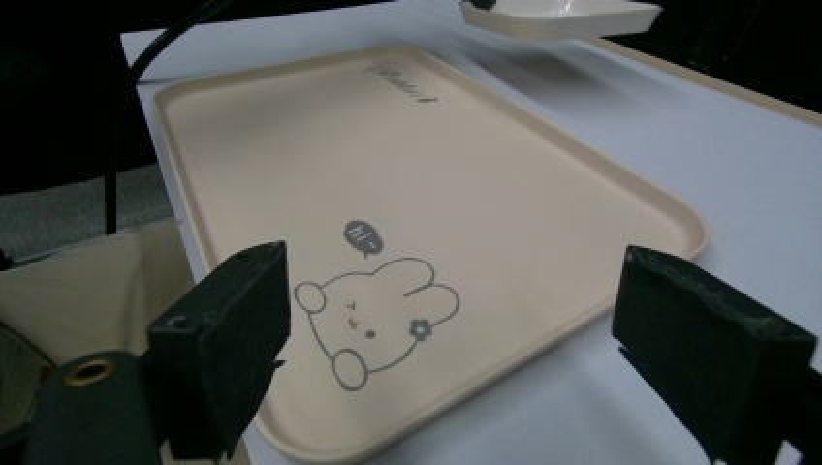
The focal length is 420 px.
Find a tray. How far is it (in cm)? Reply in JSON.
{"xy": [530, 20], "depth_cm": 36.7}
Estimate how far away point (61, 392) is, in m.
0.058
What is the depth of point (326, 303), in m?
0.212
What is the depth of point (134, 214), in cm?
107.8
